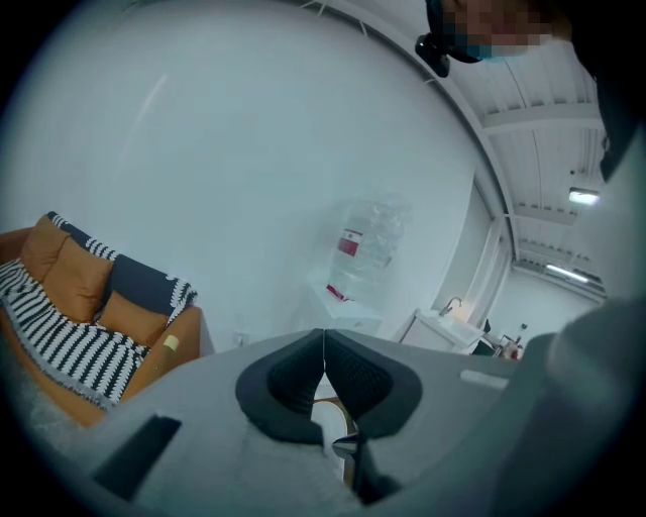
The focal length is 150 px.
### Along the optical axis, what's the offset from the point at [437, 165] to the point at [465, 266], in centimetres? Number only.
62.5

### More than 40 centimetres between the camera and the point at [256, 163]? Reply YES or NO.
YES

### Find the distance between the point at [465, 266] and the point at [256, 163]. In centimetres, please. Number only.
239.1

### Say the depth of the point at [351, 197]. In centimetres, please. Number only.
77.2

### How far apart, point to point, are the point at [244, 249] and the point at [263, 226], in centimetres? Number only.
14.5

